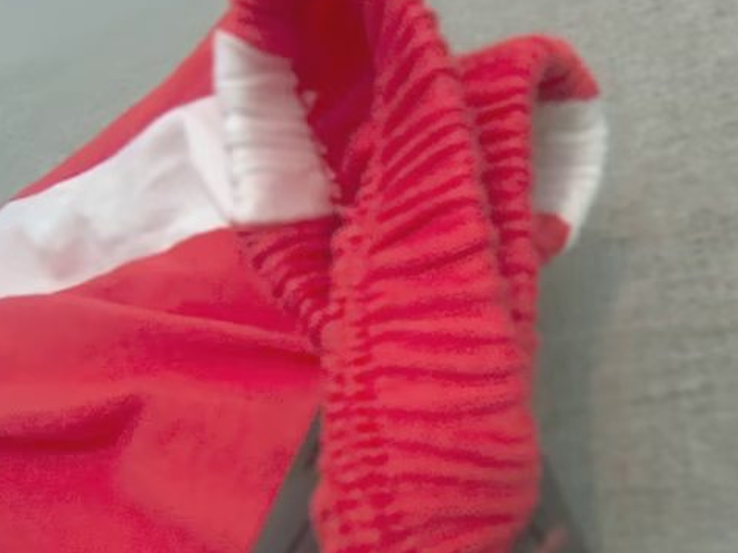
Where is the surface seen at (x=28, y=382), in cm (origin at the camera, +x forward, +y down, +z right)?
(13.8, 1.9, -6.0)

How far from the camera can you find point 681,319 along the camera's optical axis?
10.4 centimetres

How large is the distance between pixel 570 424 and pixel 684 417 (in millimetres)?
15

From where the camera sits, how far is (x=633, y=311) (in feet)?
0.356

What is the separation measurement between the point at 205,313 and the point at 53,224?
0.047m

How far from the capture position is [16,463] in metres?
0.137

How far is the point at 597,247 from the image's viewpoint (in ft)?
0.390

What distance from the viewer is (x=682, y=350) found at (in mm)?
101

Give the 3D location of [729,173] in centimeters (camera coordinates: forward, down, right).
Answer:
(11.6, -1.6, 5.6)

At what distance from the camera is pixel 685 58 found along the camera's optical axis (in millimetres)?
137

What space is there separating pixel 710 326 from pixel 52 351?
0.109 m

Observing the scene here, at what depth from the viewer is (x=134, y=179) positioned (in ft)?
0.485

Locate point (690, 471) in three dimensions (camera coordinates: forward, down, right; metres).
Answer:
(0.090, 0.024, 0.040)

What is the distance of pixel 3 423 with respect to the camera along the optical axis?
135 millimetres

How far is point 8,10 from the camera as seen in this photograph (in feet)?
2.310
